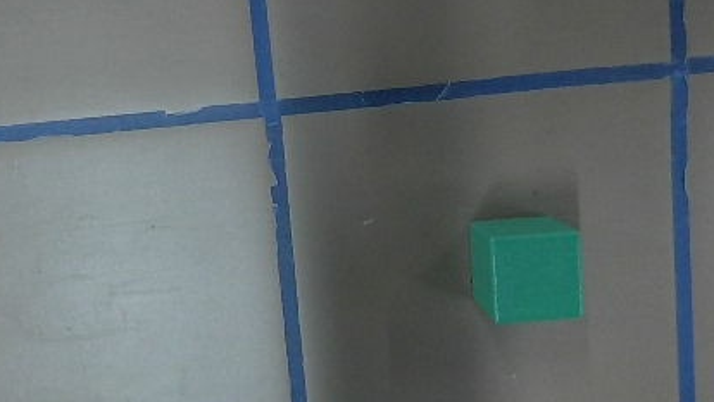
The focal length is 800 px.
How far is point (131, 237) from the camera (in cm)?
48.7
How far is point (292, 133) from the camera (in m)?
0.477
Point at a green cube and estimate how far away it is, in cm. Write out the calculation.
Location: (526, 259)
Endpoints: (474, 272), (582, 267)
Apparent span = sqrt((582 - 474)^2 + (272 - 267)^2) = 108 px
Physical span: about 6.0 cm
Distance from the camera = focal length * physical span / apparent span = 800 * 6.0 / 108 = 44.4 cm
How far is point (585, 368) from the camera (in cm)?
49.3
